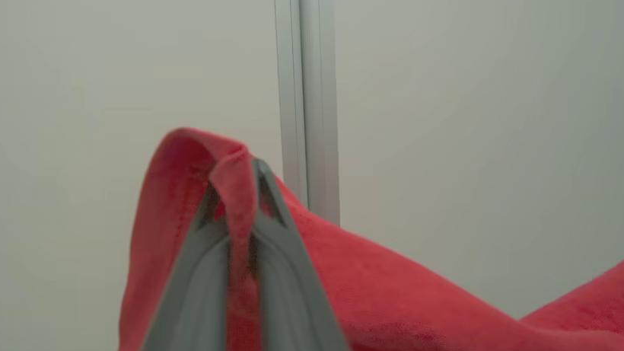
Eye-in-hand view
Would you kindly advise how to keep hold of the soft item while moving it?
Keep a firm pinch and move slowly.
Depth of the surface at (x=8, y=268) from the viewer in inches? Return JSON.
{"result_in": 11.7}
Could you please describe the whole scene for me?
A gripper with grey fingers is in the foreground, pinching the edge of a piece of red fabric that drapes down and off to the right. Behind it is a plain, pale surface divided by a vertical metallic-looking strip. The gripper and the nearest part of the cloth look a little blurry.
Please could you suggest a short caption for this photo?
Gripper lifting a red cloth
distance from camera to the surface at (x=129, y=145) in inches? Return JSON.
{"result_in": 12.9}
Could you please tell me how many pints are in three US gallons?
There are 24 US pints in three US gallons.
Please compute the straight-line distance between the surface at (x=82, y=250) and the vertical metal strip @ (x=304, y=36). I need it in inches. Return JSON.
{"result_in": 12.4}
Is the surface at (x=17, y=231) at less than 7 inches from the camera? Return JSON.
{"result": false}
